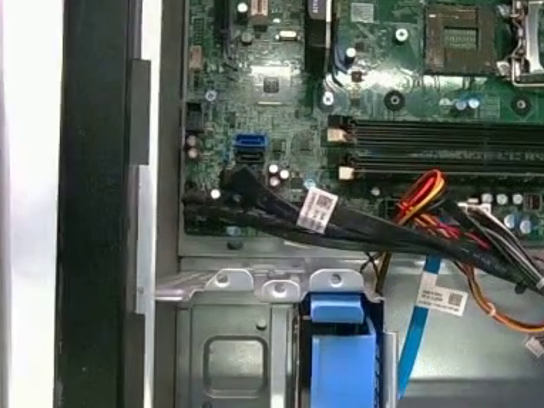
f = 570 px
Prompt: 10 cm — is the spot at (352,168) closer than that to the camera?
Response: No

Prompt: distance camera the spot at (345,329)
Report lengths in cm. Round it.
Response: 19 cm or so.

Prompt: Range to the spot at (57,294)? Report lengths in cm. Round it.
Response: About 17 cm.

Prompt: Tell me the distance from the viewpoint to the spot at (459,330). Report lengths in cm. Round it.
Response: Somewhere near 33 cm.

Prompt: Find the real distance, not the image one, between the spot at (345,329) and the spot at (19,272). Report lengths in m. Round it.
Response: Close to 0.24 m.

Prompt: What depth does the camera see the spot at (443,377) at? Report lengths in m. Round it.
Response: 0.33 m.

